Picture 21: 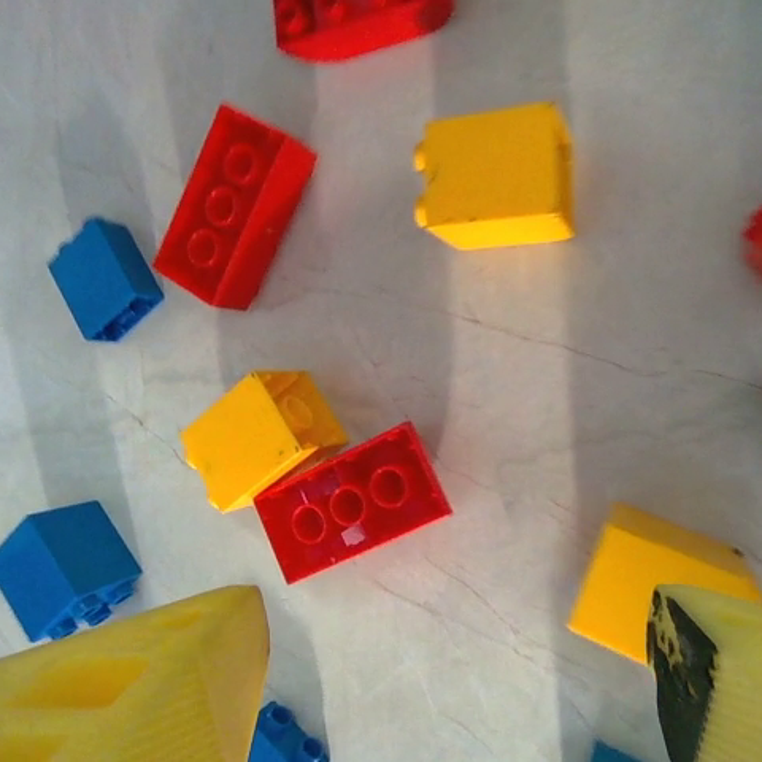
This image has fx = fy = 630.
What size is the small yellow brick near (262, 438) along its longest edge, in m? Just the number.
0.050
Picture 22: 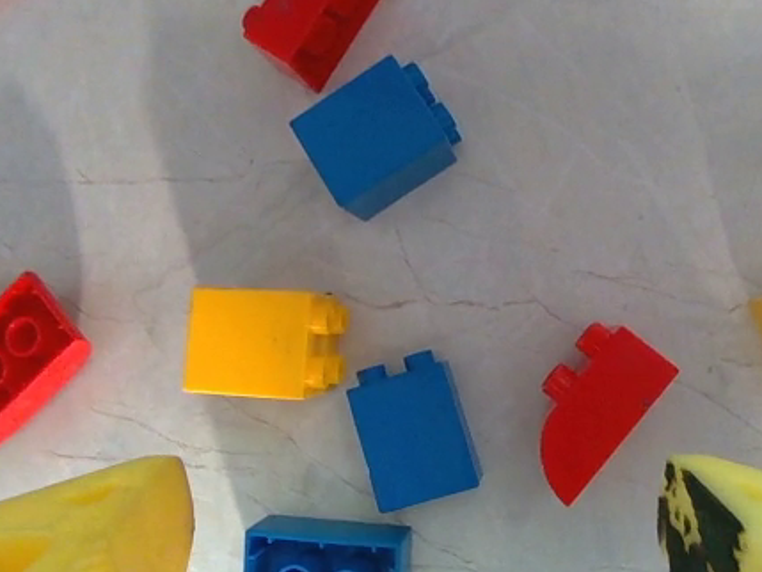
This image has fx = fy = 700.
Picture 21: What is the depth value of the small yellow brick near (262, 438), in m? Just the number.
0.200
